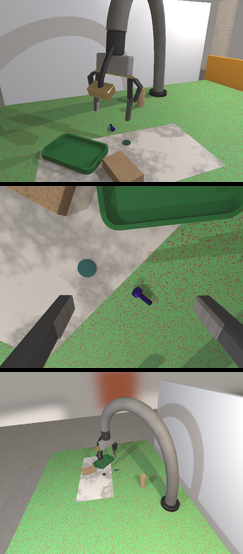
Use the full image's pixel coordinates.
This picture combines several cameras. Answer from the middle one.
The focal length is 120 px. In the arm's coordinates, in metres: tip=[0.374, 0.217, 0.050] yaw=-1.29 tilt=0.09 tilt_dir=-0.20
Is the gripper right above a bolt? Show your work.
Bolt: pixel (139, 293)
Where the gripper would land: (127, 271)
Gap right in the picture ~ 0.016 m
Gap up in the picture ~ -0.028 m
Picture right, in the arm's axes = (cos(yaw), sin(yaw)) = (cos(-1.29), sin(-1.29)) = (0.277, -0.961)
Picture up, in the arm's axes = (-sin(yaw), cos(yaw)) = (0.961, 0.277)
Move = gap right * picture right + gap up * picture up = 0.016 * (0.277, -0.961) + (-0.028) * (0.961, 0.277) = (-0.022, -0.023) m
New position = tip + move = (0.374, 0.217) + (-0.022, -0.023) = (0.352, 0.194) m
Distance to move = sqrt((-0.022)**2 + (-0.023)**2) = 0.032 m
Lined up (within 0.02 m)? 0.032 >= 0.02, so no
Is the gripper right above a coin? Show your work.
Coin: pixel (86, 268)
Where the gripper would land: (127, 271)
Gap right in the picture ~ -0.053 m
Gap up in the picture ~ 0.006 m
Picture right, in the arm's axes = (cos(yaw), sin(yaw)) = (cos(-1.29), sin(-1.29)) = (0.277, -0.961)
Picture up, in the arm's axes = (-sin(yaw), cos(yaw)) = (0.961, 0.277)
Move = gap right * picture right + gap up * picture up = -0.053 * (0.277, -0.961) + 0.006 * (0.961, 0.277) = (-0.009, 0.053) m
New position = tip + move = (0.374, 0.217) + (-0.009, 0.053) = (0.365, 0.270) m
Distance to move = sqrt((-0.009)**2 + 0.053**2) = 0.054 m
Lined up (within 0.02 m)? 0.054 >= 0.02, so no
